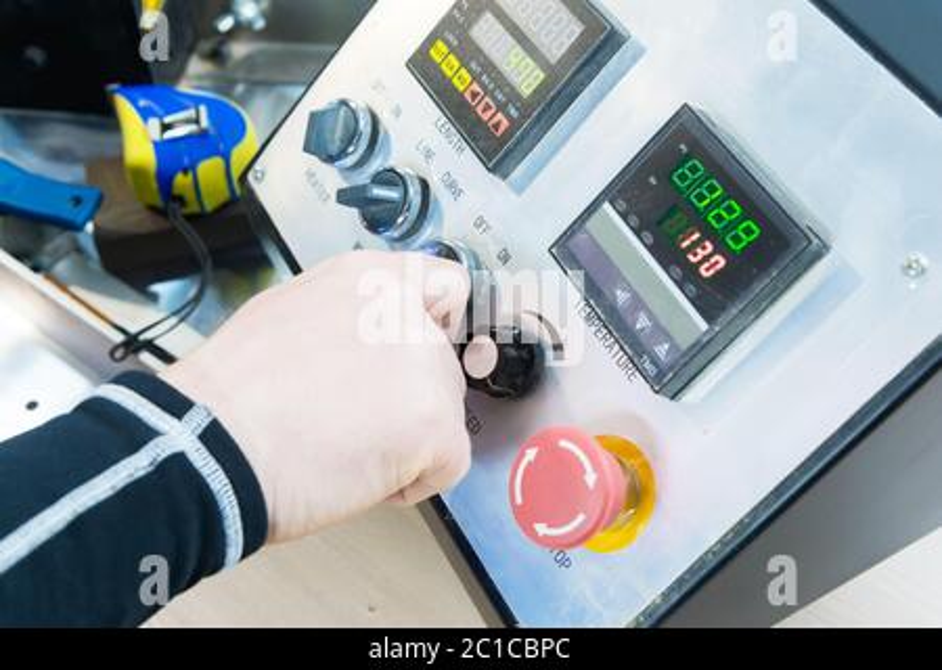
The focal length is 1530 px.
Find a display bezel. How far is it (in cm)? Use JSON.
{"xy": [733, 308], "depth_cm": 58.5}
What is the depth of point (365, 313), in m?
0.629
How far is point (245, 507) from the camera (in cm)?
58.8
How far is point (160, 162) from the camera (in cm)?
82.8
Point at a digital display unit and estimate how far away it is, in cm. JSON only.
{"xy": [685, 252], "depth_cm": 59.6}
